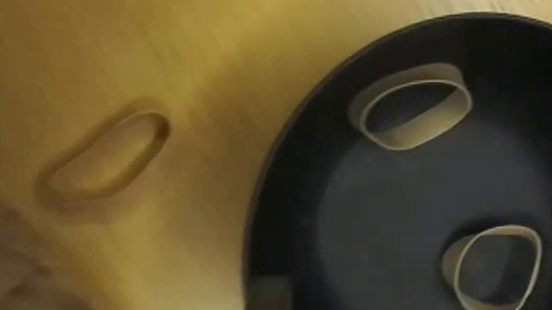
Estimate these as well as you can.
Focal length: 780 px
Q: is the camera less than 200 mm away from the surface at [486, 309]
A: No.
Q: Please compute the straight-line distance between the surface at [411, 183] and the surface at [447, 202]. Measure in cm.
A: Around 1.9 cm, point to point.
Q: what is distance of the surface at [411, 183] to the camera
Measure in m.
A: Roughly 0.336 m.
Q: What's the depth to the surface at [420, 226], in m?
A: Roughly 0.338 m from the viewpoint.
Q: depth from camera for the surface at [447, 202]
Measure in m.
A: I'd say 0.338 m.
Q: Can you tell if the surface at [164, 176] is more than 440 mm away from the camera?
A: No.
